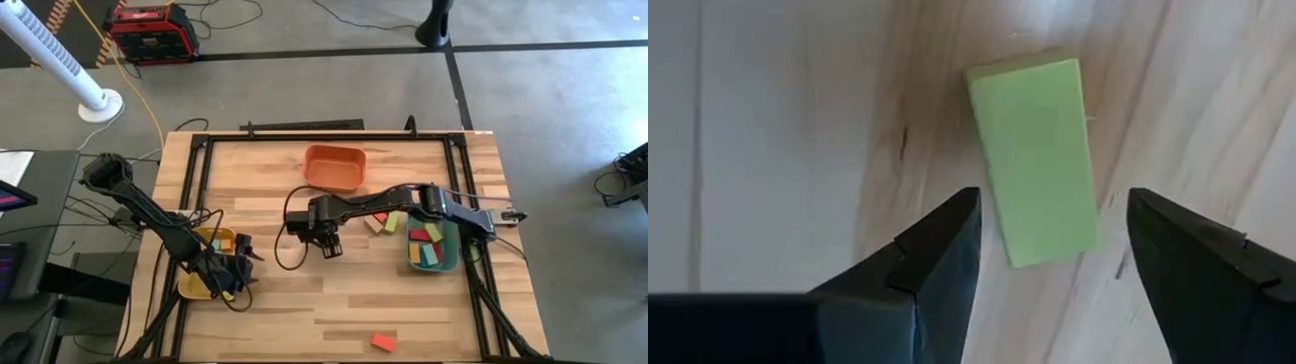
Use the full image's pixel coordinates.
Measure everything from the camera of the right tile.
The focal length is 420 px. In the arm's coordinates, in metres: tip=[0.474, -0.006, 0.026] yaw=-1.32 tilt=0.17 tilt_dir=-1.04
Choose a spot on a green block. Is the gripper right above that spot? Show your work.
Green block: pixel (1034, 160)
Spot straight below the gripper: (1049, 191)
Gap right in the picture ≈ -0.005 m
Gap up in the picture ≈ 0.009 m
Picture right, in the arm's axes = (cos(yaw), sin(yaw)) = (cos(-1.32), sin(-1.32)) = (0.248, -0.969)
Picture up, in the arm's axes = (-sin(yaw), cos(yaw)) = (0.969, 0.248)
Move = gap right * picture right + gap up * picture up = -0.005 * (0.248, -0.969) + 0.009 * (0.969, 0.248) = (0.007, 0.007) m
New position = tip + move = (0.474, -0.006) + (0.007, 0.007) = (0.481, 0.001) m
Length of the move = sqrt(0.007^2 + 0.007^2) = 0.010 m
Lined up (within 0.02 m)? 0.010 < 0.02, so yes
